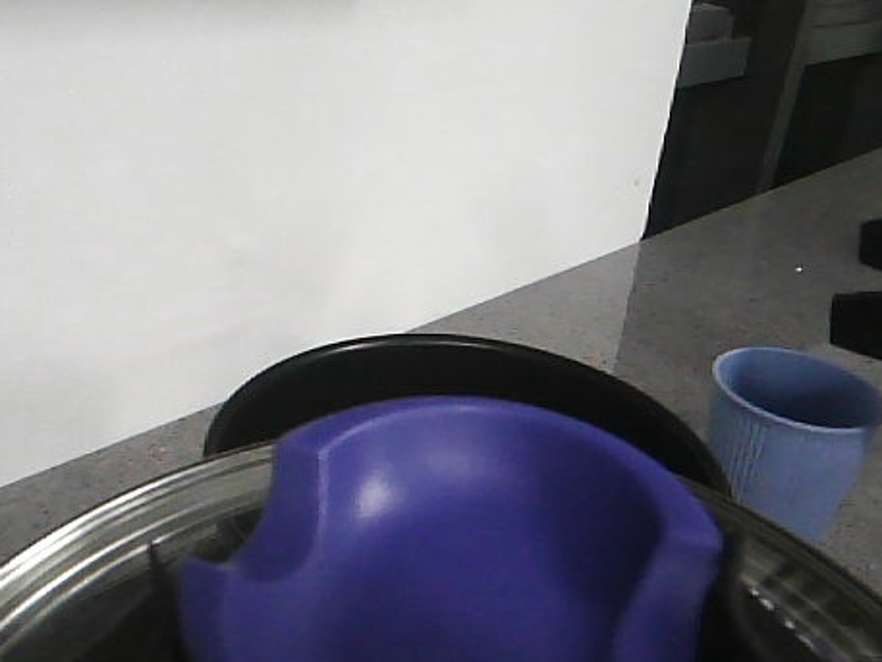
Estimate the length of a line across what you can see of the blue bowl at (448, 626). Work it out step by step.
Actual size ~ 5.3 cm
Opposite edges: (182, 595), (697, 627)
Size in pixels = sqrt((697 - 182)**2 + (627 - 595)**2) = 516 px
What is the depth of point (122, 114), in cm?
45.8
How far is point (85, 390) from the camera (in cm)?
50.7
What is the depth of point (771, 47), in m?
1.42
